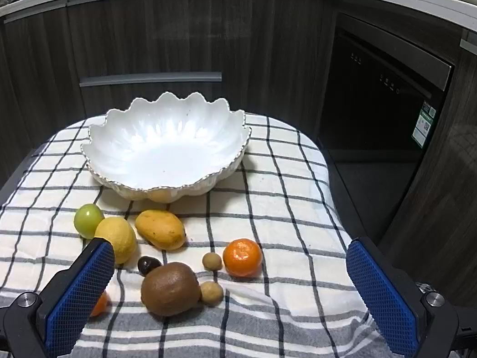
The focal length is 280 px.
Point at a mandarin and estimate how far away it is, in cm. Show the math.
Pixel: (242, 257)
Endpoints: (222, 258), (262, 258)
Size in pixels = 262 − 222 = 40 px
Real size ≈ 4.6 cm
Distance = focal length × real size ÷ size in pixels = 280 × 4.6 ÷ 40 = 32.2 cm
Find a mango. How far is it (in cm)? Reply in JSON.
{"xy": [161, 229], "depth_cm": 33.2}
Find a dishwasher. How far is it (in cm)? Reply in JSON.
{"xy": [381, 89], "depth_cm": 61.3}
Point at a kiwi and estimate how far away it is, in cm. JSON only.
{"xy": [171, 289], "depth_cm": 25.0}
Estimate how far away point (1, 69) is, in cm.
87.2
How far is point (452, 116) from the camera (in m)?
0.37
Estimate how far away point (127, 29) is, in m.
0.90
